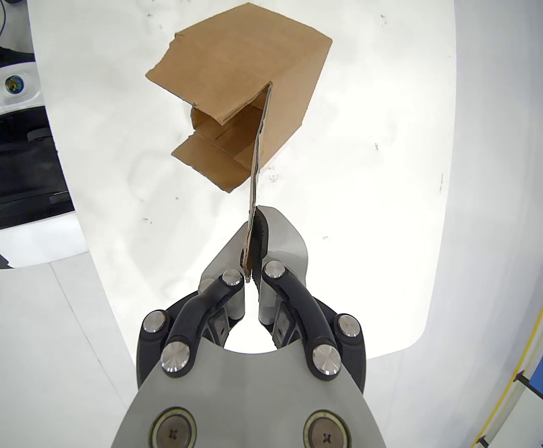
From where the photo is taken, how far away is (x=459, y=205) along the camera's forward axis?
1121 mm

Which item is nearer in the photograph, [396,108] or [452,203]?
[396,108]

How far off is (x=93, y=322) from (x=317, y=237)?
1338 mm

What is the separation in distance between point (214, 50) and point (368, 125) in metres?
0.268

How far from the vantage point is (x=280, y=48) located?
12.2 cm

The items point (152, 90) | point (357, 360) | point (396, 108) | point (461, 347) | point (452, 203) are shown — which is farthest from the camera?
point (461, 347)

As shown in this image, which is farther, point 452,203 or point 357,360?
point 452,203

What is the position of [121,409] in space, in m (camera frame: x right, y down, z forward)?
(-0.910, 1.274, 1.263)

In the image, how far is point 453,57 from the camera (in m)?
0.287

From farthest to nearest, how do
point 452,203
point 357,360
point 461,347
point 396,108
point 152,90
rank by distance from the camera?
point 461,347, point 452,203, point 396,108, point 152,90, point 357,360

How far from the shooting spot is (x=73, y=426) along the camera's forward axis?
1.248 meters

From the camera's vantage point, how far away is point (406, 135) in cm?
31.1

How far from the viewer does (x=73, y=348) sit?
1.091 metres

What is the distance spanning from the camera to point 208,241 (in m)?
0.316

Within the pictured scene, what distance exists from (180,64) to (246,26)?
53mm

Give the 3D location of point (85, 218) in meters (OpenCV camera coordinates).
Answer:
(-0.247, 0.002, 0.285)

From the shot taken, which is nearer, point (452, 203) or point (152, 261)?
point (152, 261)

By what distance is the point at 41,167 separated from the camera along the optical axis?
574mm

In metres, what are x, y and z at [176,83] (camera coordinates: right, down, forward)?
(-0.046, -0.074, 0.110)

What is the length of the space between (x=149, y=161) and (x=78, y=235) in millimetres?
529

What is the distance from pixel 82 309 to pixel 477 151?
2329mm

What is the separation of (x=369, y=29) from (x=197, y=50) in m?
0.296

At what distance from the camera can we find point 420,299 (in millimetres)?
398
